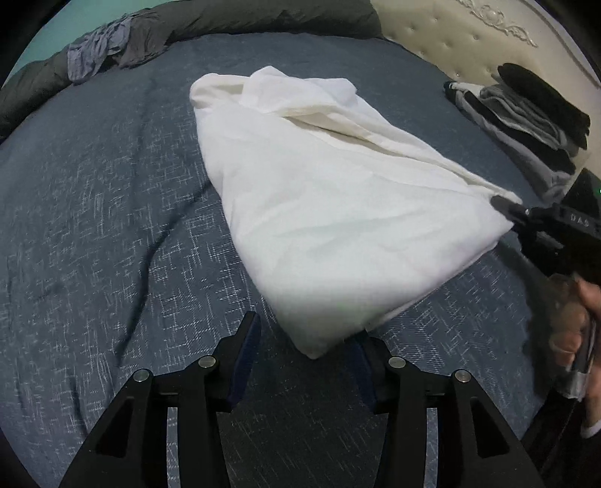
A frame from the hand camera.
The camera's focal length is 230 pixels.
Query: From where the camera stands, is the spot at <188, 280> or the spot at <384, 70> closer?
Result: The spot at <188, 280>
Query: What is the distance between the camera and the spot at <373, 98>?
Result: 12.7 inches
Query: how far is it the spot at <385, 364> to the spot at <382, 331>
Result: 3.4 inches
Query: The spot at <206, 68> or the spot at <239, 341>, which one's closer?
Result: The spot at <239, 341>
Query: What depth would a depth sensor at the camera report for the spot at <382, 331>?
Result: 6.0 inches
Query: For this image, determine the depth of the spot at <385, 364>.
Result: 2.9 inches
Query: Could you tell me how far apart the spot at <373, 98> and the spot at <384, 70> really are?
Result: 9.4 inches
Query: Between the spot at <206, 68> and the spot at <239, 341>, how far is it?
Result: 19.2 inches
